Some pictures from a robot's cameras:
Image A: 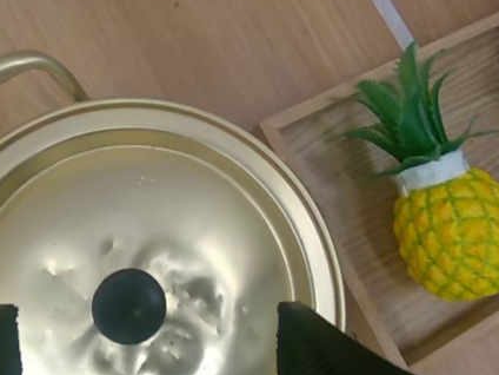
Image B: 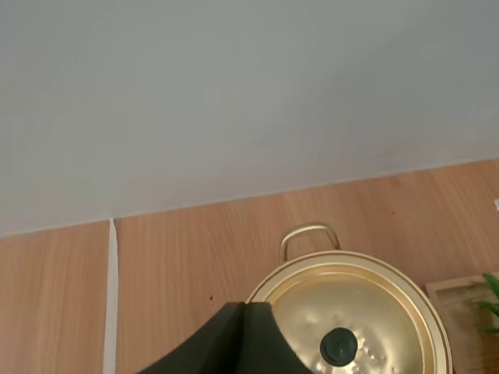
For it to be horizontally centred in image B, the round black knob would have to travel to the left.
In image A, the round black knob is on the left.
